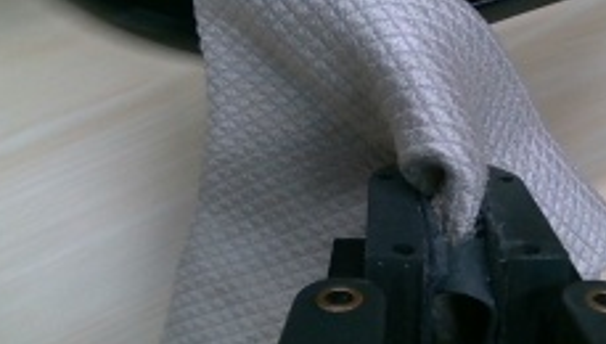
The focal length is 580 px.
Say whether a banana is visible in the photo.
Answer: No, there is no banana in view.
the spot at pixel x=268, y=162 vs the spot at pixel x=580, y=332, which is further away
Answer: the spot at pixel x=268, y=162
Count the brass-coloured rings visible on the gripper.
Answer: Two rings
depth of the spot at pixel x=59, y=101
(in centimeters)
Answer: 20.1 cm
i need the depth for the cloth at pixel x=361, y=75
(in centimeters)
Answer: 10.2 cm
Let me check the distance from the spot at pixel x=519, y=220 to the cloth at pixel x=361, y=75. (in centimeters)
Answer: 3.8 cm
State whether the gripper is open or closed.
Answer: Closed, pinching fabric
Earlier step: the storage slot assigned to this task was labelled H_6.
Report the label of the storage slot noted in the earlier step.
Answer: H_6
